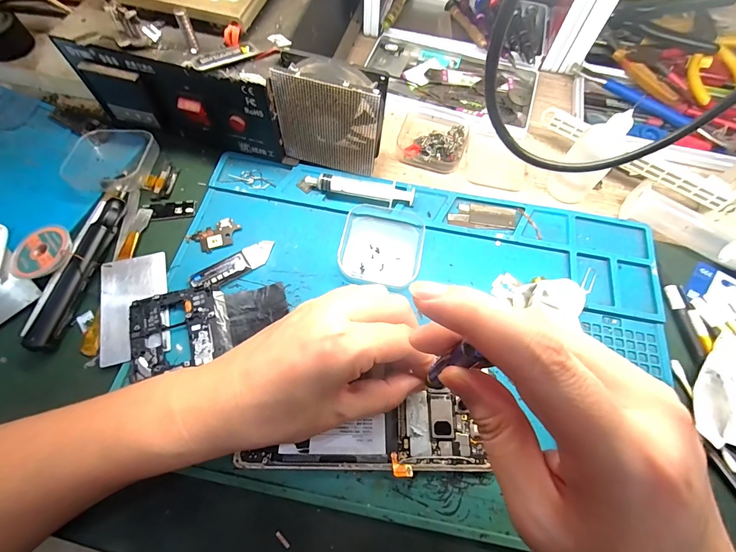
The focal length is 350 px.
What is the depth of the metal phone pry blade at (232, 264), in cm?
26.8
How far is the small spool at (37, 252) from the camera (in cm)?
25.7
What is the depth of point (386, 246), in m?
0.27
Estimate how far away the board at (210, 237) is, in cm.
27.9
